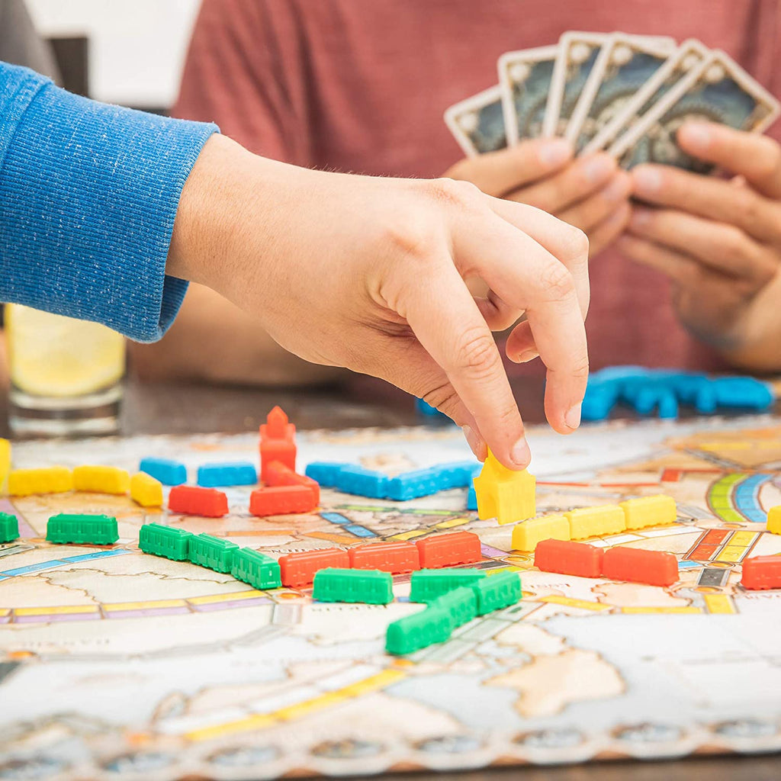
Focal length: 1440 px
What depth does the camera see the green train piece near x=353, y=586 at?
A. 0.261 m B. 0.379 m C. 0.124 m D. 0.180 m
B.
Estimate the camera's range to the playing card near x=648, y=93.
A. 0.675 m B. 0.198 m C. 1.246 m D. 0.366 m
A.
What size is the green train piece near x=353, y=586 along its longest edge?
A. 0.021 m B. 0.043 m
A.
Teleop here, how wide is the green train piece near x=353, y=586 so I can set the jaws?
0.008 m.
